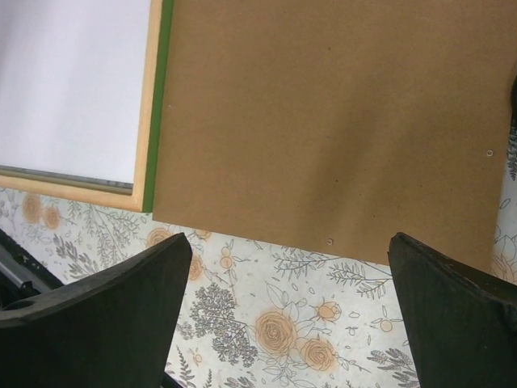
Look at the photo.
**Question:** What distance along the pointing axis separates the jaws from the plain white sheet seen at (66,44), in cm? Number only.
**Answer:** 32.4

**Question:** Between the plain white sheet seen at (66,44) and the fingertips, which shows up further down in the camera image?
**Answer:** the fingertips

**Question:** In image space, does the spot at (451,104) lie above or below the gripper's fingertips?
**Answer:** above

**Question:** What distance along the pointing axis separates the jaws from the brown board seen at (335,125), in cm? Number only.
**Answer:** 14.7

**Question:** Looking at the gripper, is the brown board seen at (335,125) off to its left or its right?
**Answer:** right

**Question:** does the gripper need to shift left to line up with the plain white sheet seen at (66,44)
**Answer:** yep

